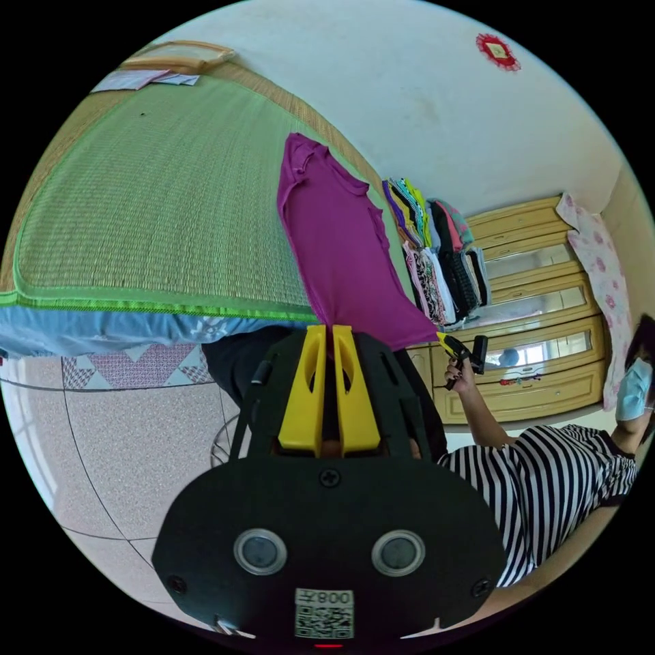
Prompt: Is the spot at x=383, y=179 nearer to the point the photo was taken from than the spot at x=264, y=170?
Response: No

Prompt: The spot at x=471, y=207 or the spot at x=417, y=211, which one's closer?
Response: spot at x=417, y=211

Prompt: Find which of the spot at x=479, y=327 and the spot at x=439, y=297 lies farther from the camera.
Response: spot at x=479, y=327

